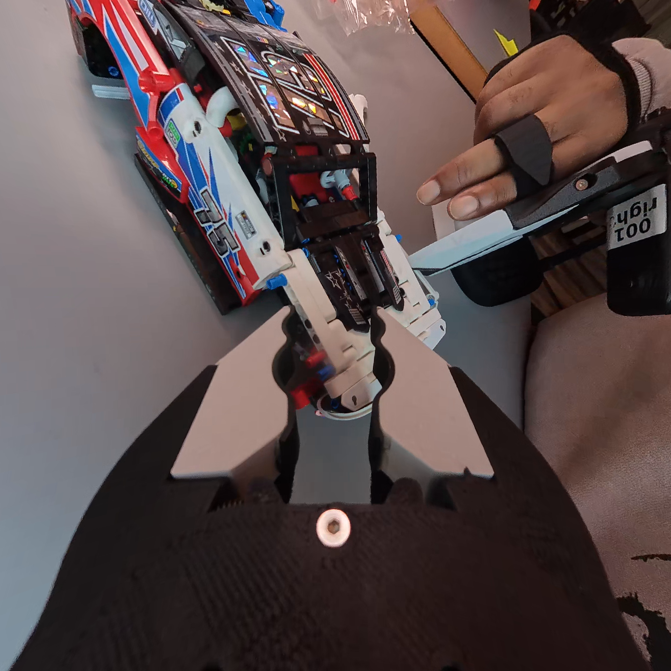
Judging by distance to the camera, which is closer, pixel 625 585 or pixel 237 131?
pixel 237 131

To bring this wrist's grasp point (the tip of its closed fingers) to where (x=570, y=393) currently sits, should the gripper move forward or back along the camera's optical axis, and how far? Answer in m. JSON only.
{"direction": "forward", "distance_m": 0.109}

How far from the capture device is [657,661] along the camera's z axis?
6.41 inches

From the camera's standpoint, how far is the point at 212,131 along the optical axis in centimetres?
13.1

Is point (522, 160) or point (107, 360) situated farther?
point (522, 160)

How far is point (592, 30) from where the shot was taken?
3014mm

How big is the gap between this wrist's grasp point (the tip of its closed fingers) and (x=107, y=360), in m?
0.108

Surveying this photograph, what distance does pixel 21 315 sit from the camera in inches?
4.50

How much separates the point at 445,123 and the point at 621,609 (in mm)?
517

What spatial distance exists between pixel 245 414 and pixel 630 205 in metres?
0.275

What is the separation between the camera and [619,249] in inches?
7.88

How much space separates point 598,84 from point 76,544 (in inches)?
10.87

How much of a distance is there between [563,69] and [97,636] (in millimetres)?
274

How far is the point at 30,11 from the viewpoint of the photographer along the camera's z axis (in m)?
0.150

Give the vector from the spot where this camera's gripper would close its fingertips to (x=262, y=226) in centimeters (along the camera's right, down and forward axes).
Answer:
(-3.4, -3.7, -2.1)

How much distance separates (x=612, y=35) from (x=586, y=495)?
5.003 metres

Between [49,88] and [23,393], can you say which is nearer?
[23,393]

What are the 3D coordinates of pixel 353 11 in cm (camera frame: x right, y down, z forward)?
(1.8, -32.2, 27.9)

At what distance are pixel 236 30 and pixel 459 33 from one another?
1.645ft

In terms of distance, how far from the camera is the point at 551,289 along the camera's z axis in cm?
218.9

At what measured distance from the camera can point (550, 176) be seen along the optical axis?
16.1 centimetres

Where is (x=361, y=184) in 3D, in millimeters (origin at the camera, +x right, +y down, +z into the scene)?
(15, -89, 165)

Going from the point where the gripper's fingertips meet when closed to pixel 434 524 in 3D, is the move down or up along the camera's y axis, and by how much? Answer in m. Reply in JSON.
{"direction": "down", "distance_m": 0.048}

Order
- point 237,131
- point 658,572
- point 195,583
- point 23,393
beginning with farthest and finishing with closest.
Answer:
point 658,572, point 237,131, point 23,393, point 195,583

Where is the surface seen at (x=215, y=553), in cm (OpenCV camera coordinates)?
(-2.0, 3.6, 4.7)

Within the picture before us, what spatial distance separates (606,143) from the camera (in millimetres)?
160

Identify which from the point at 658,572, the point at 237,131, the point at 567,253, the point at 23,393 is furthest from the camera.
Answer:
the point at 567,253
